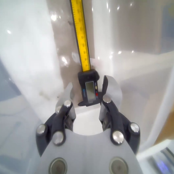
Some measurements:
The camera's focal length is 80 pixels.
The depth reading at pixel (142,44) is 13.4 centimeters.
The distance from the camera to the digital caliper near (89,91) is 14.3 centimeters.
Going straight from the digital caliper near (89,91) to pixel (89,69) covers 4.0 centimeters.
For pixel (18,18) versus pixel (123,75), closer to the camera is pixel (18,18).
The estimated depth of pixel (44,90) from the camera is 14.4 centimeters.
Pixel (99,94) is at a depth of 15.5 centimeters.
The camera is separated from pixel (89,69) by 13.2 centimeters.
